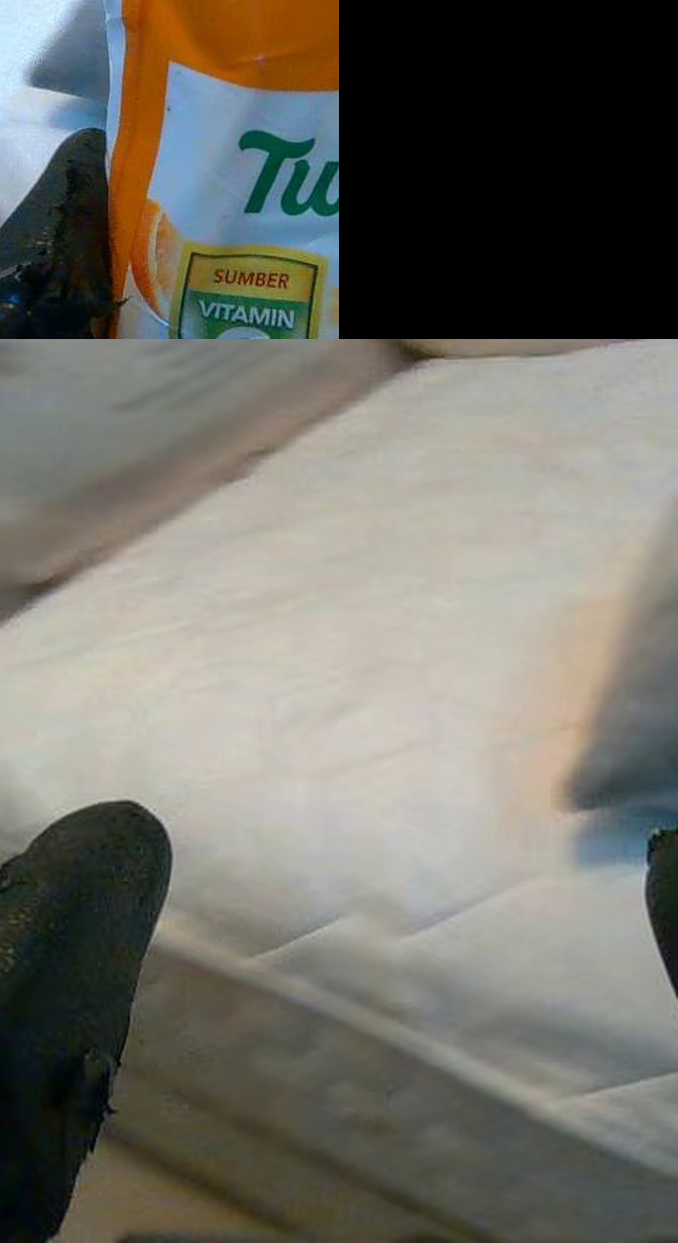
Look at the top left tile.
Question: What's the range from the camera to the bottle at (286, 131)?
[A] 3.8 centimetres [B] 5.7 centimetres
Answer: B

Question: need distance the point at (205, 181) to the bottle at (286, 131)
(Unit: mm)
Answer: 10 millimetres.

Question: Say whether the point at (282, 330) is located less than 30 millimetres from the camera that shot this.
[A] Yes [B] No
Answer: B

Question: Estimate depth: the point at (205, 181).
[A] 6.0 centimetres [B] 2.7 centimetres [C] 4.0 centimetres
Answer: A

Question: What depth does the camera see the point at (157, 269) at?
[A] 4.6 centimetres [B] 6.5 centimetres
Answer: B

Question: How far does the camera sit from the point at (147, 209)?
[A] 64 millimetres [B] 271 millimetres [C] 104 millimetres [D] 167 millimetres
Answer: A

